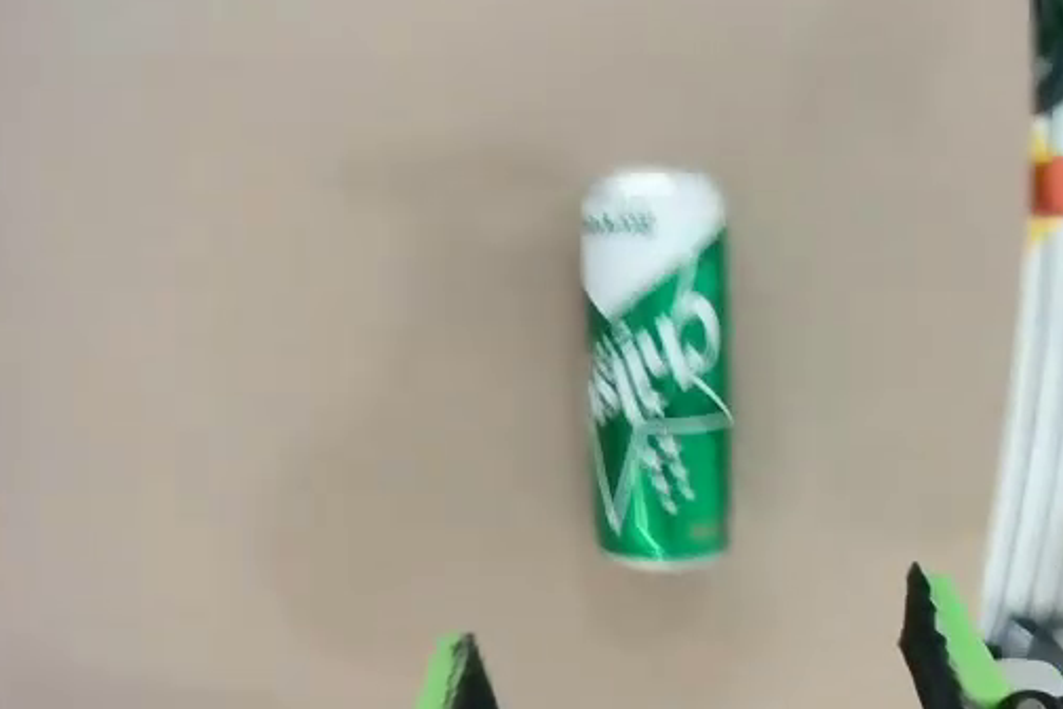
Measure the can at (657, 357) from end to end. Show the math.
Real size ≈ 13.6 cm
Edges: (651, 167), (664, 567)
Apparent size = √((664 − 651)² + (567 − 167)²) = 400 px
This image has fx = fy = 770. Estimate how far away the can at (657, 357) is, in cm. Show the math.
Depth = focal length × real size ÷ apparent size = 770 × 13.6 ÷ 400 = 26.2 cm
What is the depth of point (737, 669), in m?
0.331
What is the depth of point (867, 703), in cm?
35.0
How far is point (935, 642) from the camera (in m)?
0.117
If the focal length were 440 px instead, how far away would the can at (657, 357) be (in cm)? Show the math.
Depth = focal length × real size ÷ apparent size = 440 × 13.6 ÷ 400 = 15.0 cm
